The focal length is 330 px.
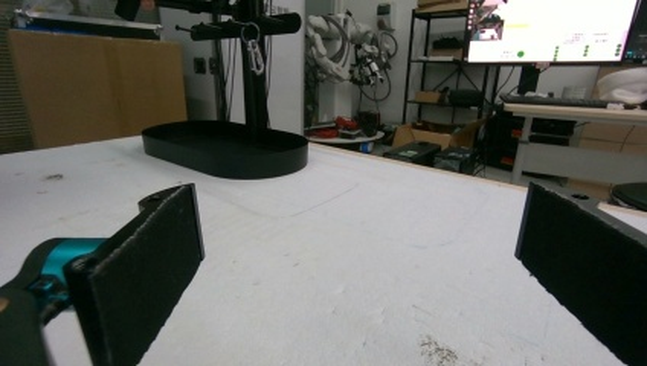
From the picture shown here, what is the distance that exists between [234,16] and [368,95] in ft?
10.657

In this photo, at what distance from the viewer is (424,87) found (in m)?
3.267

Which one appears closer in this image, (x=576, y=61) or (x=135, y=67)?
(x=576, y=61)

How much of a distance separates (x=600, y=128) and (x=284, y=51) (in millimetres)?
1971

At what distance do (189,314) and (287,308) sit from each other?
0.055 meters

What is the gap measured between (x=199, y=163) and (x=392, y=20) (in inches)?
130.13

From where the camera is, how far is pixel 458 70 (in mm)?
2995

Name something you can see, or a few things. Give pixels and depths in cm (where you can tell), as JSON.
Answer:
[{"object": "tray", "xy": [226, 153]}, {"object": "post", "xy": [283, 23], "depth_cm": 42.8}]

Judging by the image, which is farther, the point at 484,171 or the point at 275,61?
the point at 484,171

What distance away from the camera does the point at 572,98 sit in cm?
139.7

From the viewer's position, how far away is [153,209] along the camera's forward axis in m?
0.072

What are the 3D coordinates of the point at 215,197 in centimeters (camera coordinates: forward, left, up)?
(34.7, 11.2, -1.6)

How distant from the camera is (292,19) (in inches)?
16.54

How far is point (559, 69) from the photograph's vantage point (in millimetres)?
2396

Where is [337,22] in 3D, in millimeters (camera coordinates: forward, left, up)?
(2940, -130, 1427)

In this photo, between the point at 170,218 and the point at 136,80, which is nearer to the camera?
the point at 170,218

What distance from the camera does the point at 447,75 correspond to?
3.069 m

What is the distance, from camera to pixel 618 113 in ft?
3.522
